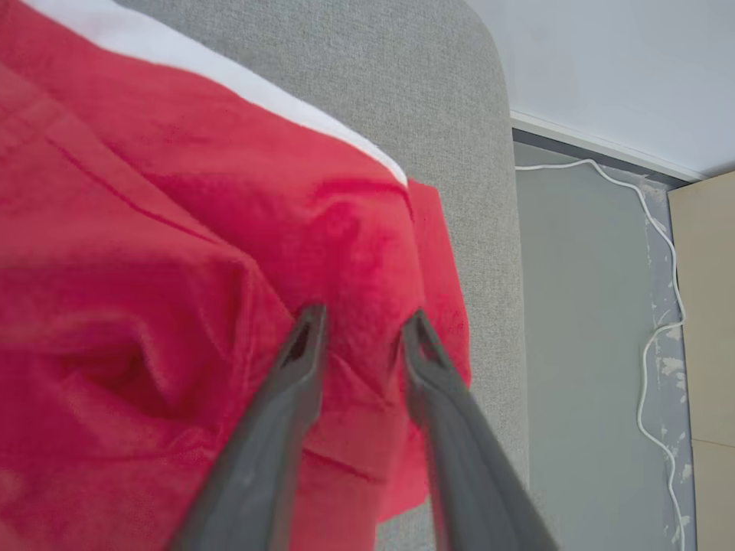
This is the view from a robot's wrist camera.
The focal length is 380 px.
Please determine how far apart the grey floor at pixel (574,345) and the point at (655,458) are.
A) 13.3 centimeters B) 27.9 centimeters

B

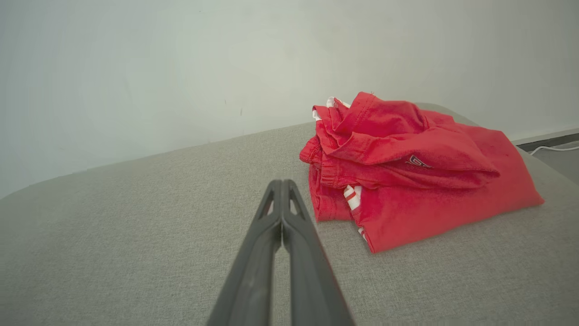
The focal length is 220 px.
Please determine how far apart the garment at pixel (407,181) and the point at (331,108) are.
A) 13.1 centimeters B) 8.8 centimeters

A

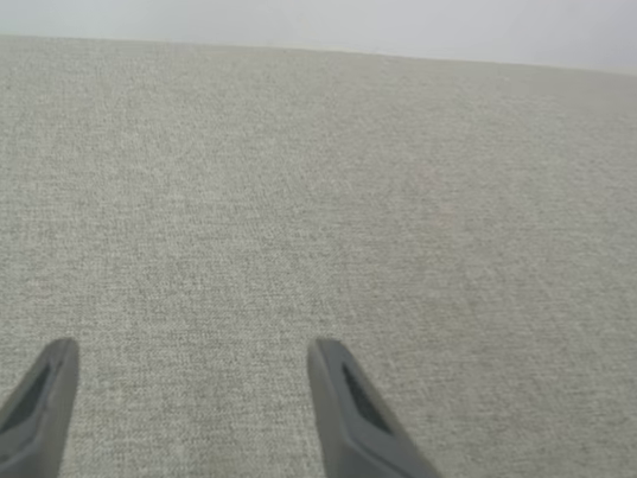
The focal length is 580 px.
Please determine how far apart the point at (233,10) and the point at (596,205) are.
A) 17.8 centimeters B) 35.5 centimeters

B

